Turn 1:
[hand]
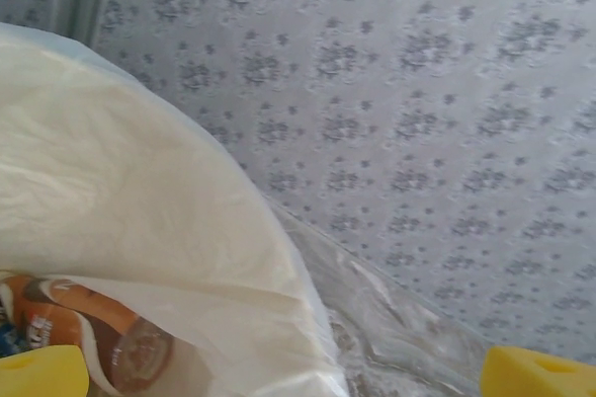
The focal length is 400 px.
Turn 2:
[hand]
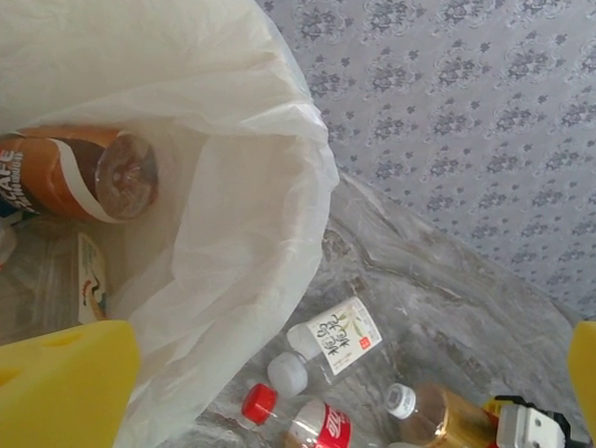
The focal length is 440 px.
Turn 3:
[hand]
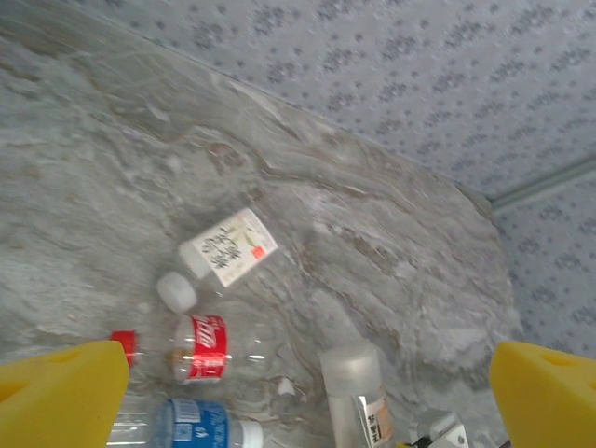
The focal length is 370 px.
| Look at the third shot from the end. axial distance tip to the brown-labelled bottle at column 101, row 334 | 11.1cm |
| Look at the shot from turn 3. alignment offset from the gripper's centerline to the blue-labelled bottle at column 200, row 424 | left: 8.5cm; down: 20.0cm |
